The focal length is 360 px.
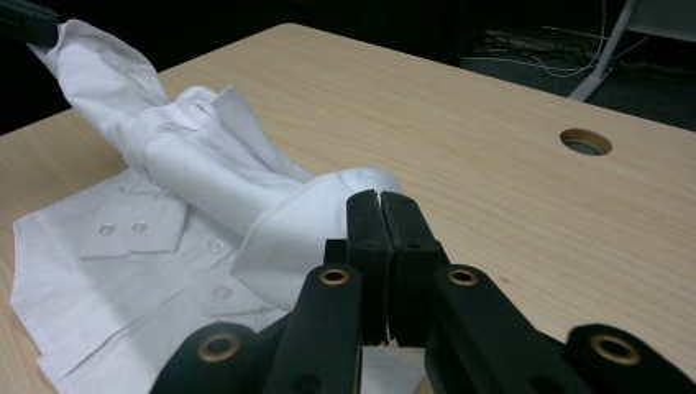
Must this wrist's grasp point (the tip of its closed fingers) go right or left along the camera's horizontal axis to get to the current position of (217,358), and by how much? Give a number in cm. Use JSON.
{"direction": "left", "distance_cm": 2.8}

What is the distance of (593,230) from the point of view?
0.951 feet

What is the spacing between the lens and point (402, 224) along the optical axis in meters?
0.088

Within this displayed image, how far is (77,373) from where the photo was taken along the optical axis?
0.724ft

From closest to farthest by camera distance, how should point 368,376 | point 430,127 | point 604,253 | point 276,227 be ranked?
point 276,227
point 368,376
point 604,253
point 430,127

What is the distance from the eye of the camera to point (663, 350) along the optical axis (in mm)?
220

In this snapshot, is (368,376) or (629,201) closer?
(368,376)

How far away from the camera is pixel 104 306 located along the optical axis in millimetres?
253

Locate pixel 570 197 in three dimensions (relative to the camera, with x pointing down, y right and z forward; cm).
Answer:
(0.0, 20.1, 31.8)

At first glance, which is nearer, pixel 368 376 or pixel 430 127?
pixel 368 376

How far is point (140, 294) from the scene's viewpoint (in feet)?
0.851

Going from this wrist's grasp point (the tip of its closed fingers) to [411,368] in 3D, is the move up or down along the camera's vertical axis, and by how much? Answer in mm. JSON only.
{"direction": "down", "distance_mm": 96}

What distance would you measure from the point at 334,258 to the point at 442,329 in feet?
0.098

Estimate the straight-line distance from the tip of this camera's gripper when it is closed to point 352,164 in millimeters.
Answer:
252

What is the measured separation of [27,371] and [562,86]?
2067 millimetres

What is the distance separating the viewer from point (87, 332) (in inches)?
9.43

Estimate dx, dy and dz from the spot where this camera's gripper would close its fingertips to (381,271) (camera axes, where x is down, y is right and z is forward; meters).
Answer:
(0.008, -0.001, -0.034)

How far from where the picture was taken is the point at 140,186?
349 millimetres

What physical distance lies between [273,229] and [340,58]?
46.5 centimetres

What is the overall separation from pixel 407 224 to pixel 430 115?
0.360 meters

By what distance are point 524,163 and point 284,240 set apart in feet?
0.977

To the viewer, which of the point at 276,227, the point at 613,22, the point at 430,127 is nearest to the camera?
the point at 276,227

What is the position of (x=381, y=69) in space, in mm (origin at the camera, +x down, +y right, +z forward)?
(-186, 51, 515)

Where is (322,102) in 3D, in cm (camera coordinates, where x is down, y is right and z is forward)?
(-12.1, -3.0, 45.3)

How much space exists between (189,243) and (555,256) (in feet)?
0.954

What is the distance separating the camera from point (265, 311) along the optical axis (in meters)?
0.247

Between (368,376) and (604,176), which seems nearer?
(368,376)
